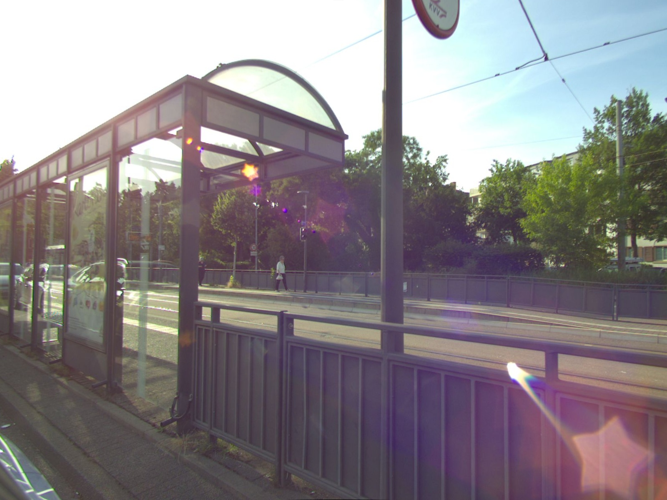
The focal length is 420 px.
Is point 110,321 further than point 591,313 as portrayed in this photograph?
No

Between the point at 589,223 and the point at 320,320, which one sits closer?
the point at 320,320

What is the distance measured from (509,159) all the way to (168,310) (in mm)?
27764

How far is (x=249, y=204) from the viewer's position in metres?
22.1

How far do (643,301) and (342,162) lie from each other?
10406mm

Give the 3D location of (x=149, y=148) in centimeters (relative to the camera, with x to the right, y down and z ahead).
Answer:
(-155, -83, 353)

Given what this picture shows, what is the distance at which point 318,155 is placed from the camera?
4134 millimetres

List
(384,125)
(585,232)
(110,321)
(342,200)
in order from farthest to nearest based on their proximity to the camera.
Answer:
(342,200) > (585,232) > (110,321) > (384,125)

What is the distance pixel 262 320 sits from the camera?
1123 cm

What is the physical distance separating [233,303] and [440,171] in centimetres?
3095

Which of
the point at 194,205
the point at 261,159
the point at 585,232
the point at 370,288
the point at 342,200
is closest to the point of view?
the point at 194,205

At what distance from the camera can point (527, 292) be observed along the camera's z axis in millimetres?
12626

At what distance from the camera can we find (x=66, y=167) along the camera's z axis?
488 centimetres

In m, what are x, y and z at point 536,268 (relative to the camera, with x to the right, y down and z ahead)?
(11.60, 1.02, 23.57)

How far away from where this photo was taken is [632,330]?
879cm

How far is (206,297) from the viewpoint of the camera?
1954 centimetres

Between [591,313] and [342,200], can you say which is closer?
[591,313]

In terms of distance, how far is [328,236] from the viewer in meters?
34.8

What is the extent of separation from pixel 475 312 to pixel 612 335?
3074mm

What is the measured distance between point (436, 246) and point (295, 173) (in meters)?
23.6

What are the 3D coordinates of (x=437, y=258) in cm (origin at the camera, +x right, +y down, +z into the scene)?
(685, 52, 2735)

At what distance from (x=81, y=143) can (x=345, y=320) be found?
324 inches

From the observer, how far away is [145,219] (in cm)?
355
